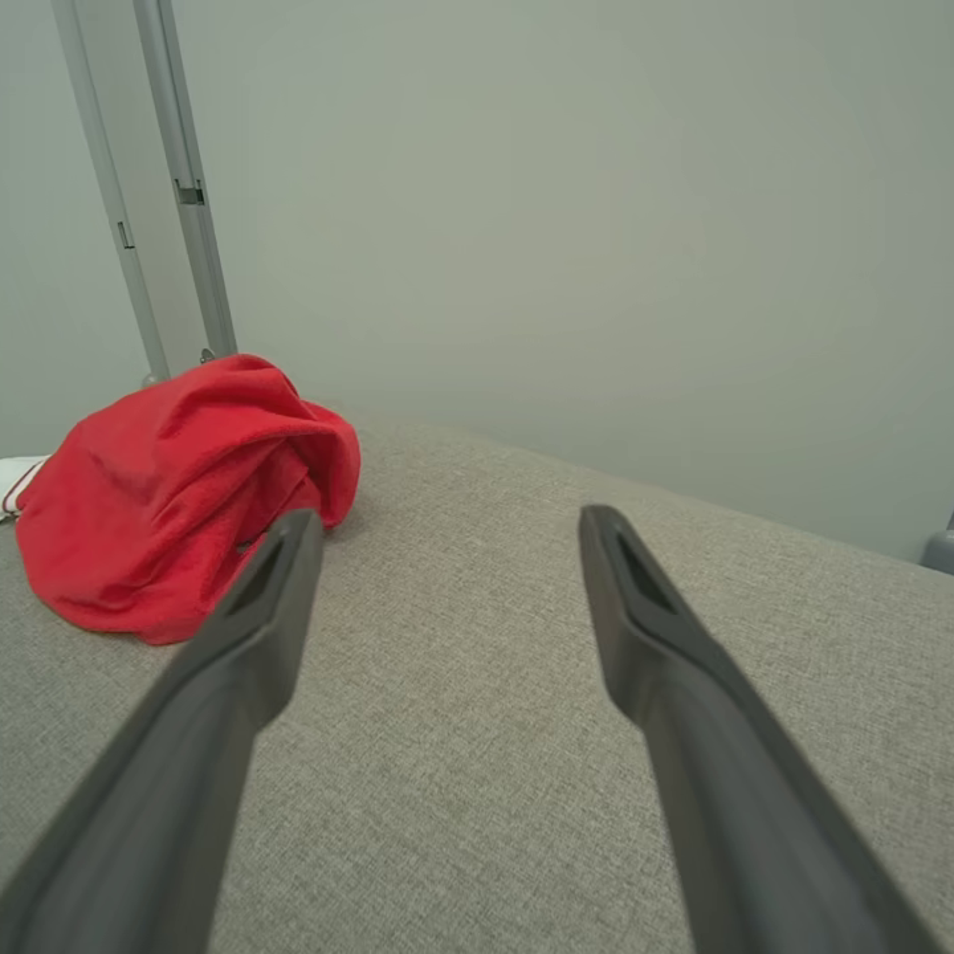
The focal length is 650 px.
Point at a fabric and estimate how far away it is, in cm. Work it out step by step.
Location: (211, 452)
Opposite edges: (44, 598), (302, 402)
Size in the image = √((302 − 44)² + (598 − 402)²) = 324 px
Physical size ≈ 15.2 cm
Depth = focal length × physical size / size in the image = 650 × 15.2 / 324 = 30.5 cm
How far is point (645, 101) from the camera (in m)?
0.521
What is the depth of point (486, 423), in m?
0.742
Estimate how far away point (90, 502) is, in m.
0.330
